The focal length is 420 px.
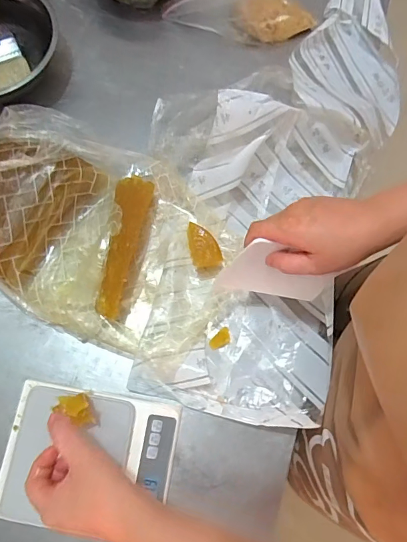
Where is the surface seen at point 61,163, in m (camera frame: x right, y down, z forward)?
(-0.177, -0.134, 0.510)

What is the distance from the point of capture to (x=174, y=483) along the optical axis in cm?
48.0

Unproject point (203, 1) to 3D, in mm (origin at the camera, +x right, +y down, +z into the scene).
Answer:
(-1, -412, 637)

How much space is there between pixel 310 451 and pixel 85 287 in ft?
1.126

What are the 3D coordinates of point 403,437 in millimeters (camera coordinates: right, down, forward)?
(126, 105, 268)

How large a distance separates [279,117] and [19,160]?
1.077 ft

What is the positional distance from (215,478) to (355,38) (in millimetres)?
666

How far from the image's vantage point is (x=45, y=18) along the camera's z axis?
614 mm

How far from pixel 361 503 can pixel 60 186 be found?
0.467 m

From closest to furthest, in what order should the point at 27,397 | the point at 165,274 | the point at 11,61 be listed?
the point at 27,397 → the point at 165,274 → the point at 11,61

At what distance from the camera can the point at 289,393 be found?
0.502 m

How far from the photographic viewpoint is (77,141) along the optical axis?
1.725ft

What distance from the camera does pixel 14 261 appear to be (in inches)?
19.40

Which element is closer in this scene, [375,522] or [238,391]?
[375,522]

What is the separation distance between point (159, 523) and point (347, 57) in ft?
2.220

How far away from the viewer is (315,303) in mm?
529

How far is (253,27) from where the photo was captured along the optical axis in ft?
2.098

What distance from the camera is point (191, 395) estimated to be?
1.641ft

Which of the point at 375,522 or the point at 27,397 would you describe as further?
the point at 27,397

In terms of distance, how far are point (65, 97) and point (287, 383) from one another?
1.704 ft

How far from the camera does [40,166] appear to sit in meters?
0.505

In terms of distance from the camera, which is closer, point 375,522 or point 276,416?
point 375,522

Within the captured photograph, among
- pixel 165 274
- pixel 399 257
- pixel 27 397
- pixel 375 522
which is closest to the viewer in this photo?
pixel 399 257
